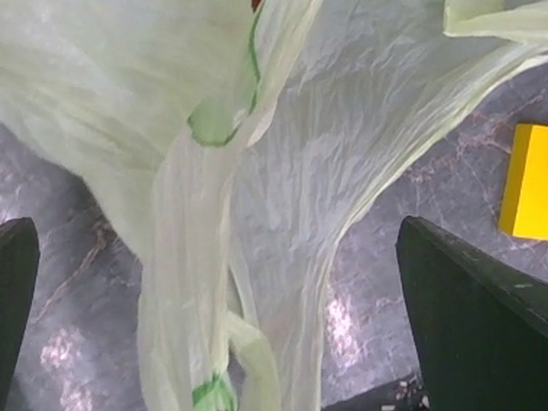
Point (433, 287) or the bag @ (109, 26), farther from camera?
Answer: the bag @ (109, 26)
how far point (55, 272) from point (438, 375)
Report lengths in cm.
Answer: 17.3 centimetres
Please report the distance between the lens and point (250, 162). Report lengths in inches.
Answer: 10.1 inches
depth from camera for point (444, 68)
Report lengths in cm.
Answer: 26.4 centimetres
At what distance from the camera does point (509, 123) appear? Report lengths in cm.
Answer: 28.9 centimetres
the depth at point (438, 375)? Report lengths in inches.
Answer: 5.0 inches
